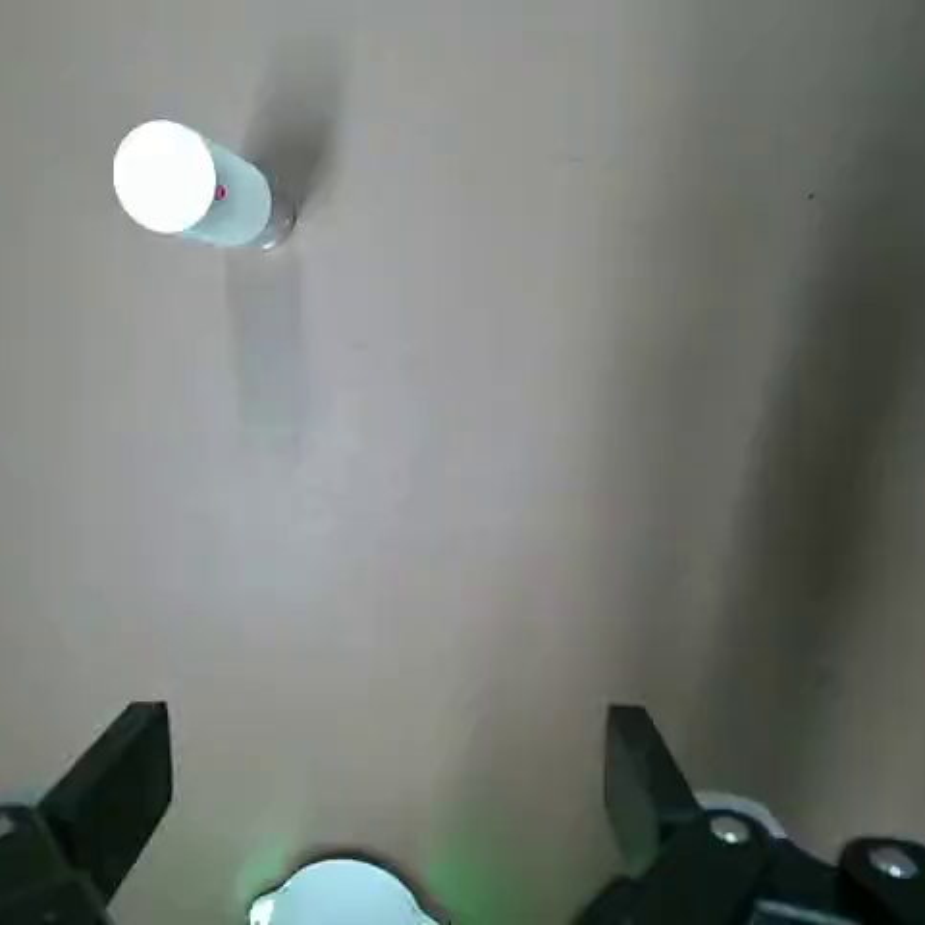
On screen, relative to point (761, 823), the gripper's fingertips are higher.
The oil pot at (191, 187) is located 0.359 m from the end effector's fingertips.
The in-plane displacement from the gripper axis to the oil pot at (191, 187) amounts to 0.132 m left and 0.176 m up.
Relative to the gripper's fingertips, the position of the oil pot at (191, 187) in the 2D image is higher.
